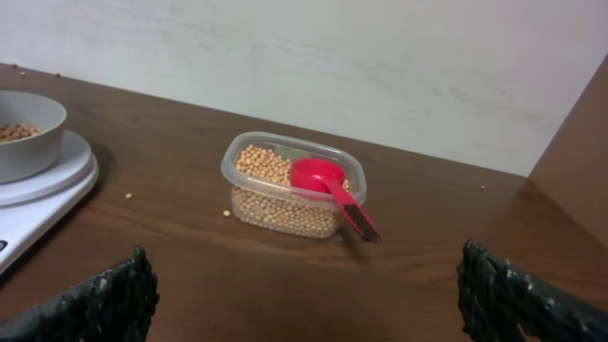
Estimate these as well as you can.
Distance from the claw tips to the red scoop @ [311, 180] is estimated at 236 mm.
Distance from the claw tips to the bowl @ [28, 153] is estimated at 292 mm.
Distance from the claw tips to the white scale @ [39, 198] is estimated at 308 mm.
